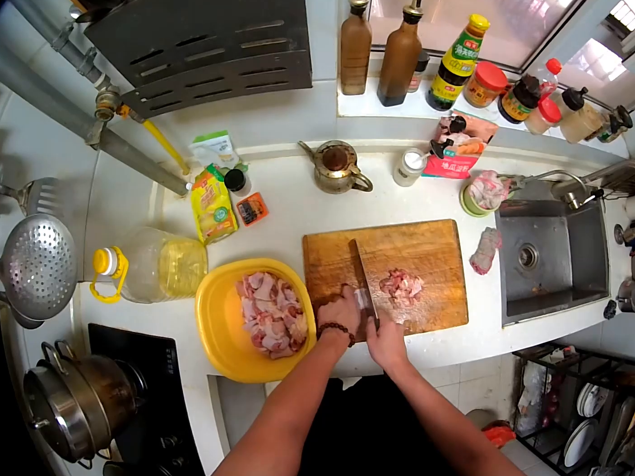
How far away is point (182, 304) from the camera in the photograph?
688 mm

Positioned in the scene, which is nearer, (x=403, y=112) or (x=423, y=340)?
(x=403, y=112)

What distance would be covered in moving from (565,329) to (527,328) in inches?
8.60

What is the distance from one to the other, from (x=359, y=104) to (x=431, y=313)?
0.526 meters

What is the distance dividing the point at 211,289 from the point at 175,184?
30.4cm

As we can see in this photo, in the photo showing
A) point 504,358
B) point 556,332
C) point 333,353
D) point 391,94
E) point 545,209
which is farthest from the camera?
point 504,358

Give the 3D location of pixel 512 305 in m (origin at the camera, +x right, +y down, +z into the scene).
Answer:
(0.700, 0.247, 0.804)

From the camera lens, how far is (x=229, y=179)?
665 mm

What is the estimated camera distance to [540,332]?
602mm

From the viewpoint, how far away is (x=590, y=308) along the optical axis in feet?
1.980

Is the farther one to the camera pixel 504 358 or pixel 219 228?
pixel 504 358

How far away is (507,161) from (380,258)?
1.626ft

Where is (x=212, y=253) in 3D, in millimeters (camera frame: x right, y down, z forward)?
(-282, 40, 703)

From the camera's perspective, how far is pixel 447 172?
0.648m

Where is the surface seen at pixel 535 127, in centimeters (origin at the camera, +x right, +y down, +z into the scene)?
(54.7, -29.6, 50.7)

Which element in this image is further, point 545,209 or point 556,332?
point 545,209

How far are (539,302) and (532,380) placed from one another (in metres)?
0.615

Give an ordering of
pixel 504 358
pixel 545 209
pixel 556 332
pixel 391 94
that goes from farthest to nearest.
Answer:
1. pixel 504 358
2. pixel 545 209
3. pixel 556 332
4. pixel 391 94

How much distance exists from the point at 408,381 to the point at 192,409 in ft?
2.096

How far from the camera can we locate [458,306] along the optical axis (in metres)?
0.611

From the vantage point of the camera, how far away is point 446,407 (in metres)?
0.362

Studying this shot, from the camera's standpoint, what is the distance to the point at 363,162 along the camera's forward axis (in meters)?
0.713

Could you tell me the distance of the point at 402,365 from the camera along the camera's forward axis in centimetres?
45.3
